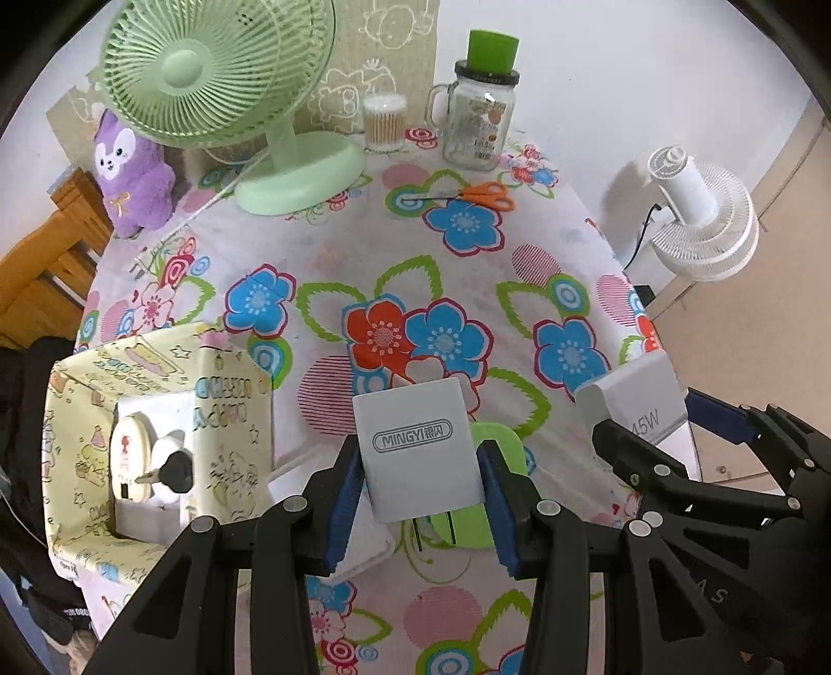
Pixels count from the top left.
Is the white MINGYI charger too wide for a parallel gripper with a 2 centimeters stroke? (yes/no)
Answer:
yes
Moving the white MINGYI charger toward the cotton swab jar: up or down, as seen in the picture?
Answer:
up
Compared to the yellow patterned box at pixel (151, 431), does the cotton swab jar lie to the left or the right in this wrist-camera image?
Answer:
right
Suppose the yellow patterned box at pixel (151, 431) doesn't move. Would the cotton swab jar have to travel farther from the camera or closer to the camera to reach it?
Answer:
closer
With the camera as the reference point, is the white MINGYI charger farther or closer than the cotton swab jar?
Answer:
closer
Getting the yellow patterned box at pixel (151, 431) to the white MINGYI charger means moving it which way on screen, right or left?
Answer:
right
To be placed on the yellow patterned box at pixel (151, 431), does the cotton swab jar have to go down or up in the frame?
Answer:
down
